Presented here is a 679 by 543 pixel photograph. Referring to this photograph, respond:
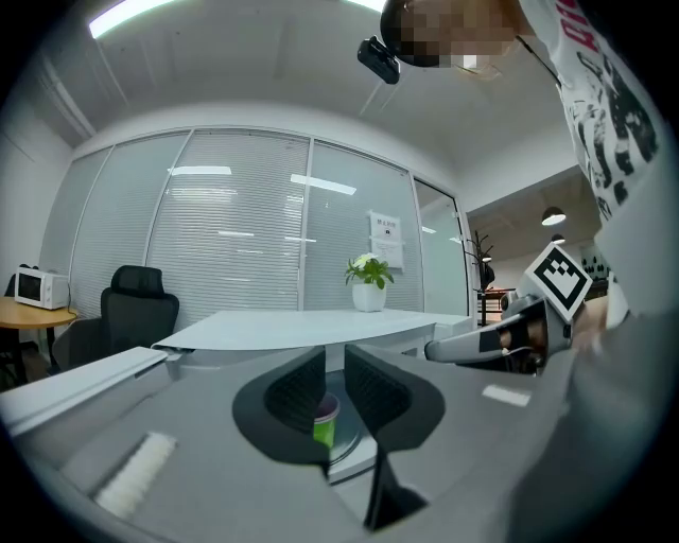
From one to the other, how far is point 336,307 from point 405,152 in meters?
1.988

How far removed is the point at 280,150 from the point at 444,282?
6.811ft

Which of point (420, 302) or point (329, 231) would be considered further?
point (420, 302)

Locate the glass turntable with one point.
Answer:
[359, 444]

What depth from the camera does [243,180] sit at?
3.113 feet

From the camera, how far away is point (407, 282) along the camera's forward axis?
4.436 ft

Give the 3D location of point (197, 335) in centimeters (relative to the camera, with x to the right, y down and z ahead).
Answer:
(-15.2, 7.3, 13.4)

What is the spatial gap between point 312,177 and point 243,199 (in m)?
0.546

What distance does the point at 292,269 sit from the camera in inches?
39.38

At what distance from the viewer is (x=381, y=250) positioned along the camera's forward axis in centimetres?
128.2

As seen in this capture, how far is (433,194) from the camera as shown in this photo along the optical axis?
5.822ft

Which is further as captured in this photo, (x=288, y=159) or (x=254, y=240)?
(x=288, y=159)

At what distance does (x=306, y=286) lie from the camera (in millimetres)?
1018

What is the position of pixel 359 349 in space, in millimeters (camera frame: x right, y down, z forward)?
(14, 54, 99)

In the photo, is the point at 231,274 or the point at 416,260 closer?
the point at 231,274

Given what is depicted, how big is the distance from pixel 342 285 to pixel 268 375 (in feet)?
3.452

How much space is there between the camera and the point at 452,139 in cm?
189.9

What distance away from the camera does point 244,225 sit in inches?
36.31
